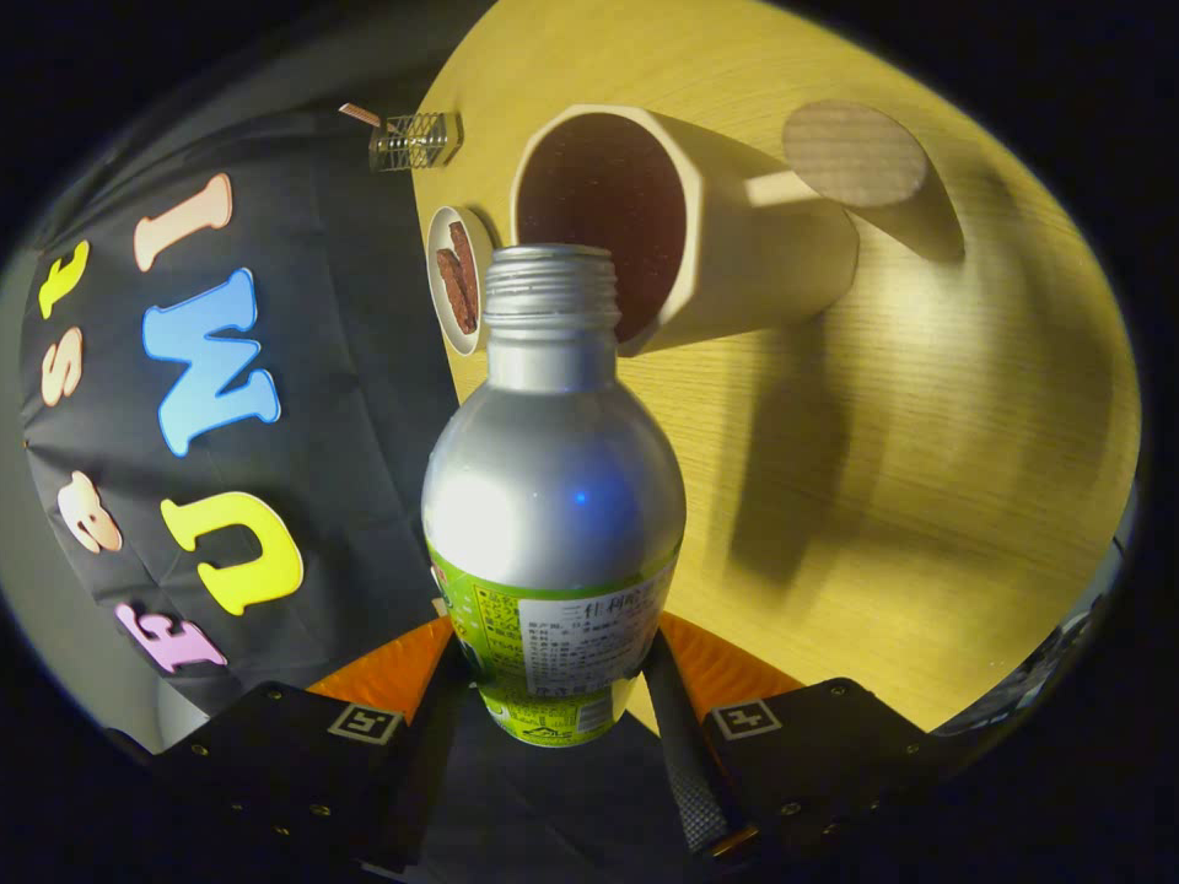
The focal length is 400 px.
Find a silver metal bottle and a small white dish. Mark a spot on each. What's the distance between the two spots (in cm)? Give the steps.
Silver metal bottle: pixel (553, 507), depth ≈ 7.3 cm
Small white dish: pixel (466, 341), depth ≈ 48.6 cm
Offset in the image plane ≈ 21.5 cm
Depth offset = 48.6 - 7.3 = 41.3 cm
Straight-line distance = √(offset in the image plane² + depth offset²) = √(21.5² + 41.3²) = 46.6 cm
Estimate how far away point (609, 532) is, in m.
0.07
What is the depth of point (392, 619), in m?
0.77
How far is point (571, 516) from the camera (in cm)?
7.3
